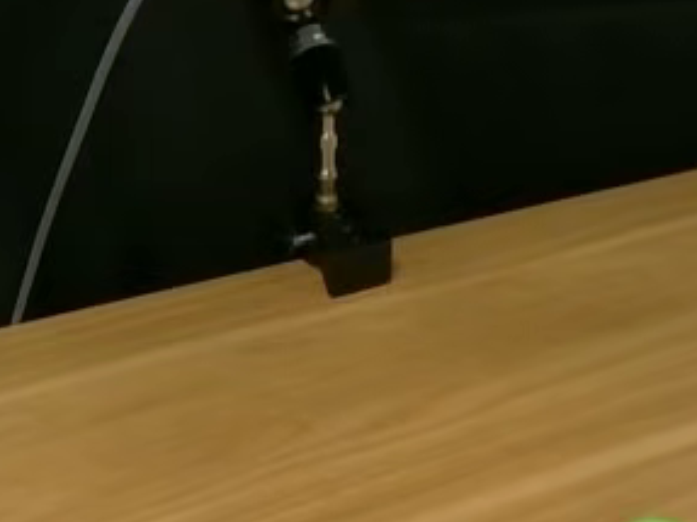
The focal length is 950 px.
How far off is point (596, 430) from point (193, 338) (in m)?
0.249

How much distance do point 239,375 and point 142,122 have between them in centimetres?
24.1

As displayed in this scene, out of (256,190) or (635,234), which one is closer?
(635,234)

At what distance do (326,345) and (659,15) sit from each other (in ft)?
1.426

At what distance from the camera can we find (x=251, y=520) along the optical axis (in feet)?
1.577

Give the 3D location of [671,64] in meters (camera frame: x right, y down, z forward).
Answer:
(0.272, -0.164, 0.858)

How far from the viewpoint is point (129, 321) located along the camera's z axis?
0.609m

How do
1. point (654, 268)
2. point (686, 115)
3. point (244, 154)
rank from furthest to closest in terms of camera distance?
point (686, 115), point (244, 154), point (654, 268)

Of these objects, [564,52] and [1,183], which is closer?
[1,183]

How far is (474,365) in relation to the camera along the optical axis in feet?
1.919

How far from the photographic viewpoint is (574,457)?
0.527 m

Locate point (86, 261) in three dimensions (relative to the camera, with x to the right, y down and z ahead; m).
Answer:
(-0.212, 0.000, 0.760)

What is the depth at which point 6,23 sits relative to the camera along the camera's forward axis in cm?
63.2

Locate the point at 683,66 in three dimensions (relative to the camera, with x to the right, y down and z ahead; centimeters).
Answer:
(28.4, -16.3, 86.4)

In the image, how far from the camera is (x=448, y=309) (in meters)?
0.629

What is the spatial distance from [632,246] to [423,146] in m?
0.206

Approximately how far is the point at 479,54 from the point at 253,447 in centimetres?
41.3

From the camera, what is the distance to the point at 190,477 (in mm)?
503

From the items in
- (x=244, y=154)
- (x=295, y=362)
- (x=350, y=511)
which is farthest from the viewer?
(x=244, y=154)

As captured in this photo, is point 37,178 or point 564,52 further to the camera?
point 564,52

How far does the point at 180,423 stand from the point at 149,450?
1.03 inches

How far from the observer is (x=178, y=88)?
0.712 metres

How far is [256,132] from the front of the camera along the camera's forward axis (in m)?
0.751
